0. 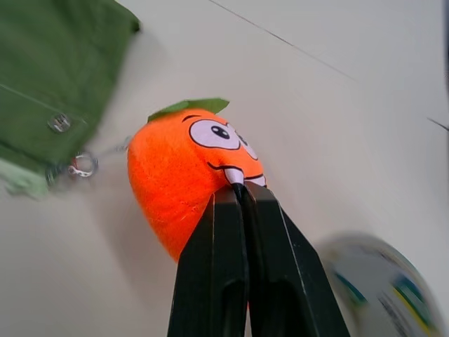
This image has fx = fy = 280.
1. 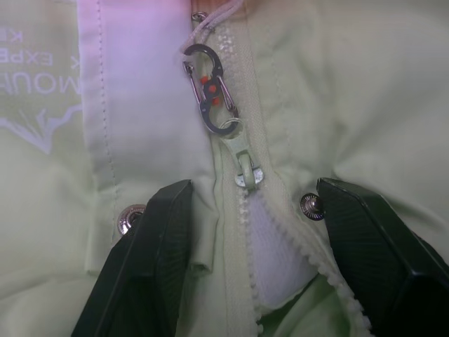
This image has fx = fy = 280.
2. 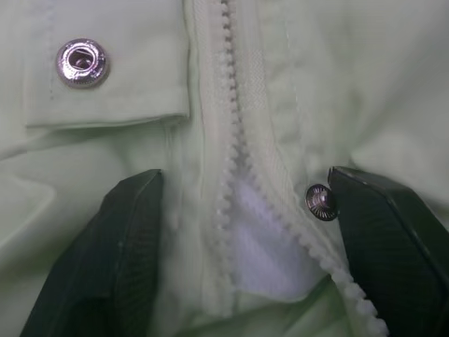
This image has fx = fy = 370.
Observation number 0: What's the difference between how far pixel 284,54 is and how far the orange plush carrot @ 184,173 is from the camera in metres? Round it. 0.18
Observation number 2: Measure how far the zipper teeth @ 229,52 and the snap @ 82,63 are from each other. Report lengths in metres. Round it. 0.04
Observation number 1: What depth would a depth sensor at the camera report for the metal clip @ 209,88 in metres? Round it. 0.10
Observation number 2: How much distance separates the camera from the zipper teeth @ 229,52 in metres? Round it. 0.10
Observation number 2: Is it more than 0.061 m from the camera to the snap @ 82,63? yes
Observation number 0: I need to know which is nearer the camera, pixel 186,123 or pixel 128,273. pixel 186,123
